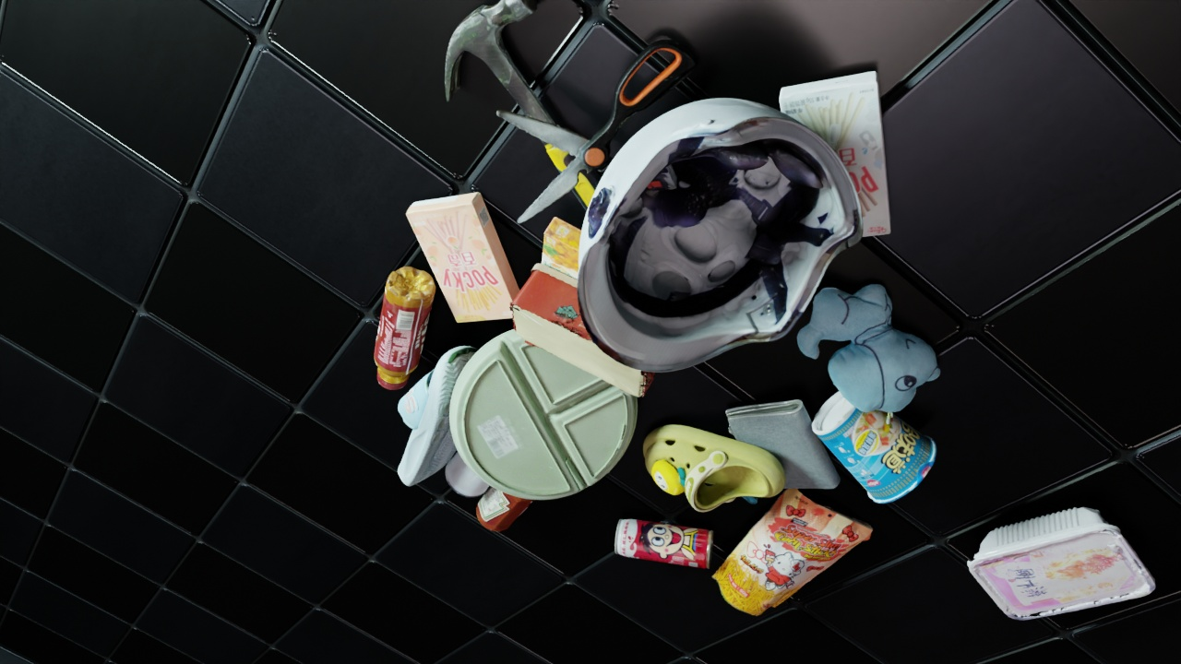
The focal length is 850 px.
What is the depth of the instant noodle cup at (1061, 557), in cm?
102.7
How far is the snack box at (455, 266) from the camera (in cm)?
96.3
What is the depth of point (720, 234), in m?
0.695
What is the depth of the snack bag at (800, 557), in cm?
114.4
